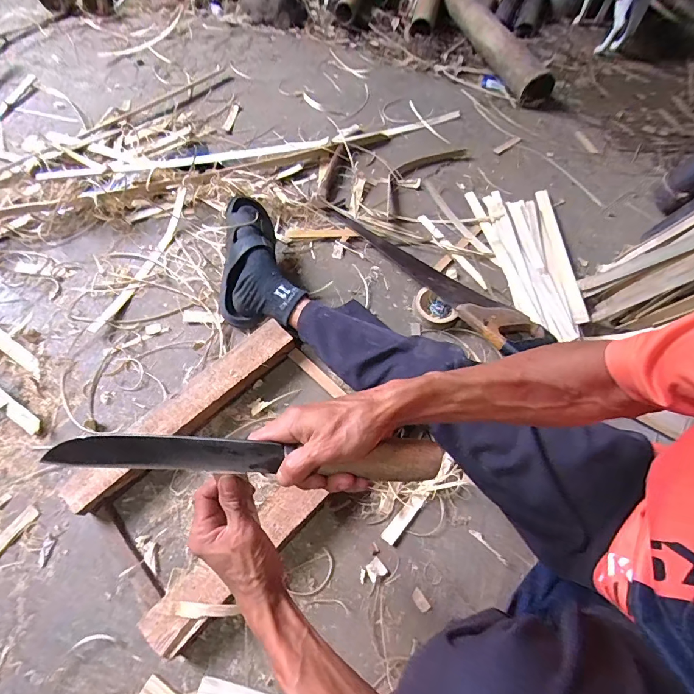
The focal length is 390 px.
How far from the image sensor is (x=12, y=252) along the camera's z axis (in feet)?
2.514

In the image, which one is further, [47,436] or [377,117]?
[377,117]

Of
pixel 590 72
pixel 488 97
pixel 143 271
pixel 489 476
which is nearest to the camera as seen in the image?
pixel 489 476

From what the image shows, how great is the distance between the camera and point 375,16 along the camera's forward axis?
4.583 ft

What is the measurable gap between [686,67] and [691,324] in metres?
1.666

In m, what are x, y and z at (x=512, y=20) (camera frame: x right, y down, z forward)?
(0.636, -1.253, 1.497)

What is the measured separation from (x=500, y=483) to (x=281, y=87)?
116.7 cm

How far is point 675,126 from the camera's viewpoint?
1.162 m

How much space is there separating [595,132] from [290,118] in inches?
34.24

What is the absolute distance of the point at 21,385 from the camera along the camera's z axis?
25.60 inches

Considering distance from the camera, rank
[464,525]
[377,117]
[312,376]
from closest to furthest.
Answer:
[464,525] → [312,376] → [377,117]

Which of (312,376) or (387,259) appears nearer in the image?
(312,376)

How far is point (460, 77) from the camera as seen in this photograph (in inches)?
50.44

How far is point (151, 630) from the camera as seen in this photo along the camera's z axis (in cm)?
45.6

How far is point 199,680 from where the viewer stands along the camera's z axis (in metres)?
0.471

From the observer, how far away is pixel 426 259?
2.630 feet

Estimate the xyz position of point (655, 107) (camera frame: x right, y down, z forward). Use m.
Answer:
(0.962, -0.747, 1.217)

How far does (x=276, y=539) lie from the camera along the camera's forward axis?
1.660 feet

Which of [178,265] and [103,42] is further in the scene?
[103,42]

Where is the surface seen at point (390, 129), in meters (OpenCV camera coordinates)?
(0.114, -0.569, 1.023)

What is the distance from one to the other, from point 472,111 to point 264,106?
58.2 centimetres

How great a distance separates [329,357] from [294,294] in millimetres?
127

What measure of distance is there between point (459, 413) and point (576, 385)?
94 mm
